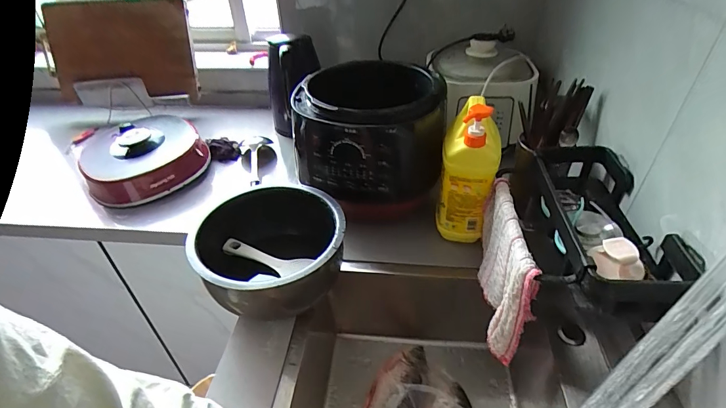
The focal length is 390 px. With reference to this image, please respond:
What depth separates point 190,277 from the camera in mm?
936

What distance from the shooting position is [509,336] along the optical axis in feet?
1.769

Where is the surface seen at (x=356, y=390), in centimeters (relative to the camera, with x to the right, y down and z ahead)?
(-1.2, 34.6, 72.4)

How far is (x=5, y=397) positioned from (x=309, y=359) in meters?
0.610

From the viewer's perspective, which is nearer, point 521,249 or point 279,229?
point 521,249

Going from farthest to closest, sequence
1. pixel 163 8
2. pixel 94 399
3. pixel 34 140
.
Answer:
1. pixel 34 140
2. pixel 163 8
3. pixel 94 399

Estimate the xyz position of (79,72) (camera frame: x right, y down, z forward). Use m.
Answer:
(-0.824, -0.383, 1.138)

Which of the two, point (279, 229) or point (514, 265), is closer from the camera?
point (514, 265)

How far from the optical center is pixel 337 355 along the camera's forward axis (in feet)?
2.559

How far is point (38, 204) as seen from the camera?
5.464ft

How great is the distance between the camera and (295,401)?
71.5cm

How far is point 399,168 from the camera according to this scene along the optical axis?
26.51 inches

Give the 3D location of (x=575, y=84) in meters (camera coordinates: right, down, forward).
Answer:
(0.376, -0.212, 0.693)

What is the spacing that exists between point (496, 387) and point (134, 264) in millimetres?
856

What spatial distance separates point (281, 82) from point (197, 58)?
0.330 meters

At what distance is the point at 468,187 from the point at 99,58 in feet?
3.589

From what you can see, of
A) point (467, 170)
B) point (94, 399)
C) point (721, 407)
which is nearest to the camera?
point (94, 399)

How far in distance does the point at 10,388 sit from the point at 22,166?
6.090 feet

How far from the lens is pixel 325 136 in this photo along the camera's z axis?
657 millimetres

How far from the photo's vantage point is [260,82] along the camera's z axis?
1.167 meters

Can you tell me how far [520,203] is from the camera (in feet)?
2.536

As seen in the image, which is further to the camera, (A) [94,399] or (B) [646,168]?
(B) [646,168]

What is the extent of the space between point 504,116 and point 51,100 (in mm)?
1338
